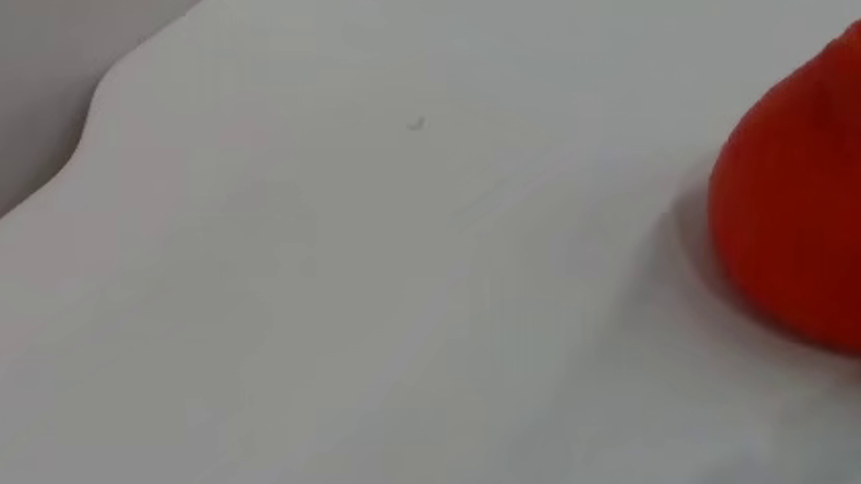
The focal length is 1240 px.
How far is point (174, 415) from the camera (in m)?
0.324
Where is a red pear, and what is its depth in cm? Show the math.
Pixel: (847, 192)
Edges: (838, 37), (838, 352)
Size in the image = 352 − 37 = 315 px
Real size ≈ 8.0 cm
Depth = focal length × real size ÷ size in the image = 1240 × 8.0 ÷ 315 = 31.5 cm
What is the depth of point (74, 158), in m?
0.391
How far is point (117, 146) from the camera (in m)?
0.394
